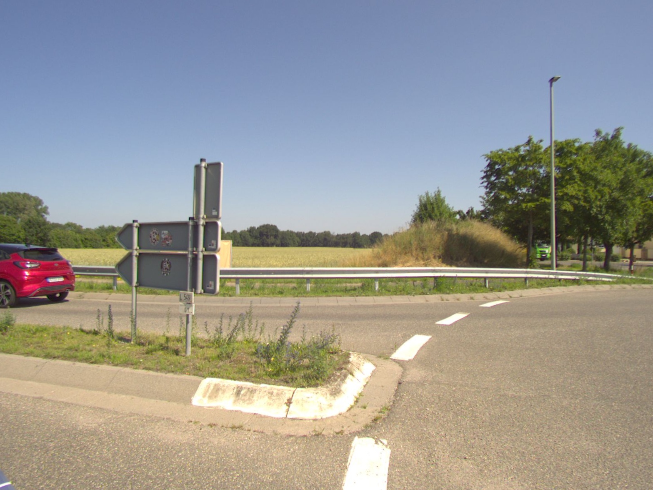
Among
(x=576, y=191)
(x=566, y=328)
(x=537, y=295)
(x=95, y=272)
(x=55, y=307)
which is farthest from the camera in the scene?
(x=576, y=191)

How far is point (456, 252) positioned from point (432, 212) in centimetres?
1898

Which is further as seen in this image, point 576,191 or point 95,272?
point 576,191

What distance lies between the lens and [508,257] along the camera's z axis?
28469 mm

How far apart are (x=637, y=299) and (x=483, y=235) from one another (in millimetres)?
18853

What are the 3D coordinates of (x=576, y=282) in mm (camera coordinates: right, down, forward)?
(9064, 1314, 15829)

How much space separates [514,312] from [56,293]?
10449 millimetres

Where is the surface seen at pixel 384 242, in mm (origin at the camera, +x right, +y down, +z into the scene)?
(3704, -178, 27155)

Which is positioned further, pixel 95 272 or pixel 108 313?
pixel 95 272

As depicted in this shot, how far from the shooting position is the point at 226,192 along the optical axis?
15.2ft

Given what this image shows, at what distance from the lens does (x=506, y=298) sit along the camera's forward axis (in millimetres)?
12746

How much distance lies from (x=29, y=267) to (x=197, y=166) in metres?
7.30

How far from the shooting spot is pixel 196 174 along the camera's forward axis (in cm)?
473

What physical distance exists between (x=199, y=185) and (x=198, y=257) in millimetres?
815

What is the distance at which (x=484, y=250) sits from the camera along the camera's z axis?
27182 mm

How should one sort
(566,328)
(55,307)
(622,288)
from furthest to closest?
(622,288) → (55,307) → (566,328)

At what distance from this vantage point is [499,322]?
838 cm

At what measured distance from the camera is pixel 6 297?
9368mm

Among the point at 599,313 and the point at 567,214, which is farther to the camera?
the point at 567,214

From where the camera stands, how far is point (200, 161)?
15.0ft

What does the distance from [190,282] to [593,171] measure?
25.4 metres

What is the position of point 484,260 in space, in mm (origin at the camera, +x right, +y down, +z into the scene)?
(9892, 970, 26917)

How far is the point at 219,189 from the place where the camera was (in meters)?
4.55
